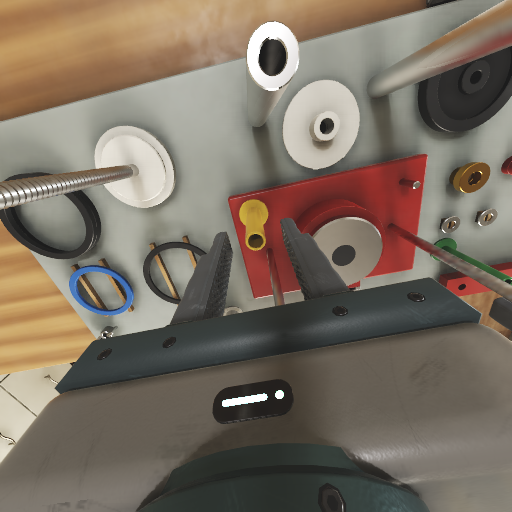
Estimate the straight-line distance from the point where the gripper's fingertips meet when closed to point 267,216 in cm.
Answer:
8.3

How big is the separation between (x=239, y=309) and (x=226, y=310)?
0.074 ft

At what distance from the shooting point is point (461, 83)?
0.229m

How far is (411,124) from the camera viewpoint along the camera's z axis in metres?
0.260

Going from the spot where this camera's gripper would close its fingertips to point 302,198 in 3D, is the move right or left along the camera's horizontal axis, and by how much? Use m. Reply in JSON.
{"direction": "right", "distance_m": 0.060}

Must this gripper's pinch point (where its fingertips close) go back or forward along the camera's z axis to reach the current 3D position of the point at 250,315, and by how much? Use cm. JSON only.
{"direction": "back", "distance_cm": 13.0}

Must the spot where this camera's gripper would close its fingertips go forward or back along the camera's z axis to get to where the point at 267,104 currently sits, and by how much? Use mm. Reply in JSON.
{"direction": "back", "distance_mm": 84}

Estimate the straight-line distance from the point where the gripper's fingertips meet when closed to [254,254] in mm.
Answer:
105

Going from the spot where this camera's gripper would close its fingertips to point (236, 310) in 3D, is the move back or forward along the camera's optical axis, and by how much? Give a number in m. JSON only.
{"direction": "forward", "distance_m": 0.166}

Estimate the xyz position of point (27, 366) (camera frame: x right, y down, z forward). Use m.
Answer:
(-0.468, 0.226, 0.443)

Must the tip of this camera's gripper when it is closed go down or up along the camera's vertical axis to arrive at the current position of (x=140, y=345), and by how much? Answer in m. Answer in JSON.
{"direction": "down", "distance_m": 0.050}

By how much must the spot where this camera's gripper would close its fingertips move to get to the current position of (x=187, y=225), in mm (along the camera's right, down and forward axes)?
(-97, -25, 100)

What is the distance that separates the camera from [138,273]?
0.340 meters

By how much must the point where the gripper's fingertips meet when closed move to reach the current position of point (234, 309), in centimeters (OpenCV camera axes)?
(-3.7, 11.0, 16.5)

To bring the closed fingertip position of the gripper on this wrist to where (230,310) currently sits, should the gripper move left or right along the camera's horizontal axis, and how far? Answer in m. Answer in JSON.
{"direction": "left", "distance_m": 0.044}

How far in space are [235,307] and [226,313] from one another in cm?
1.9

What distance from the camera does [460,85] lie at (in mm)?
231

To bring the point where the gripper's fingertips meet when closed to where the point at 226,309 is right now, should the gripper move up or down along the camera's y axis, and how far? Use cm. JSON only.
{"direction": "down", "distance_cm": 11.0}

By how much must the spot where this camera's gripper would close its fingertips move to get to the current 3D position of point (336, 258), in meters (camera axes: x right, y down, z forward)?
(0.096, 0.021, 0.051)
